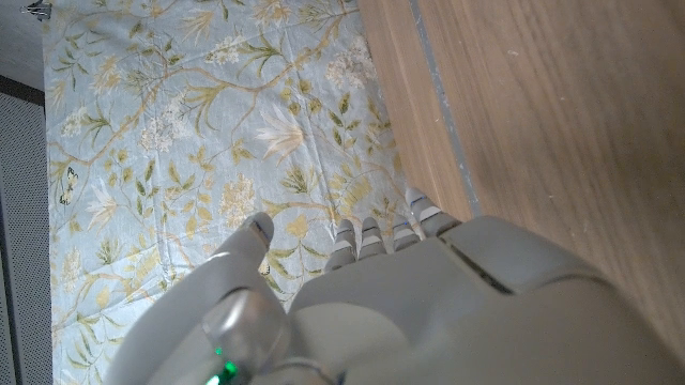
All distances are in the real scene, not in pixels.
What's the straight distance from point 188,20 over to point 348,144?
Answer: From point 188,20 to point 348,144 it is 50.9 centimetres.
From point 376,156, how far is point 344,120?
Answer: Straight-line distance, point 376,156 to point 344,120: 9.8 centimetres.
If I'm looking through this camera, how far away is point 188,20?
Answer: In this image, the depth of point 188,20 is roughly 59.5 centimetres.
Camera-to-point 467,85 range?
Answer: The distance between the lens and point 467,85 is 20.2 centimetres.
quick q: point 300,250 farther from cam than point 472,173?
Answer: Yep
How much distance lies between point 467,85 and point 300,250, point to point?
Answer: A straight line from point 467,85 to point 300,250 would be 35.5 centimetres long.
